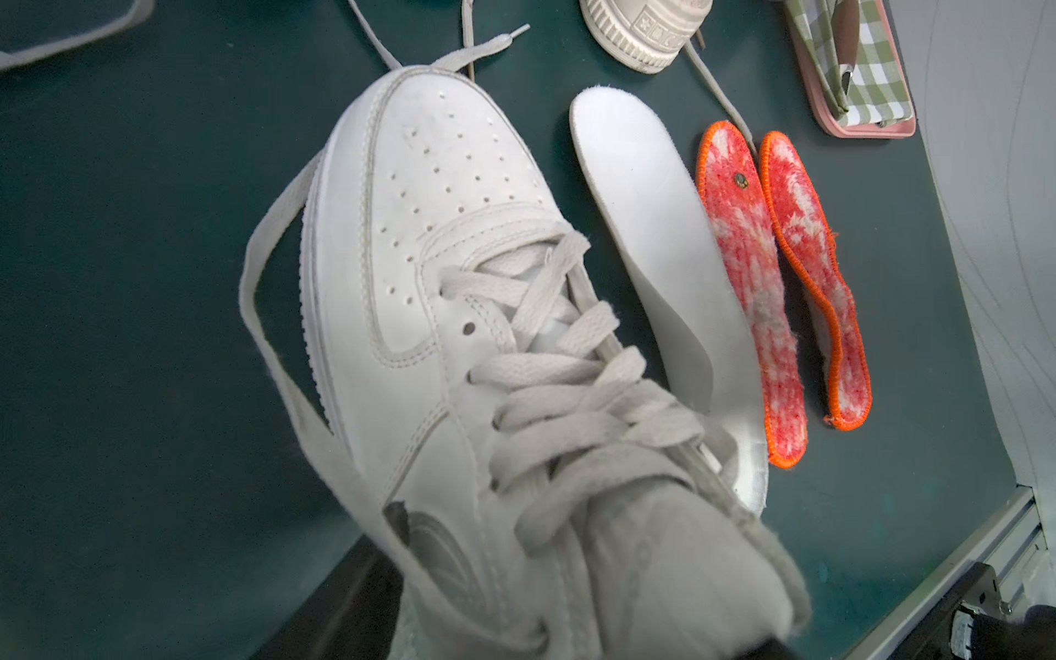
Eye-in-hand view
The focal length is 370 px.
Input: Suppose a bug flipped the camera feed horizontally. Would the sneaker then show up to the left or right of the white insole?
Output: Right
Input: The arm must reach the white insole, starting from the sneaker; which direction across the image is that, left or right?
Output: Right
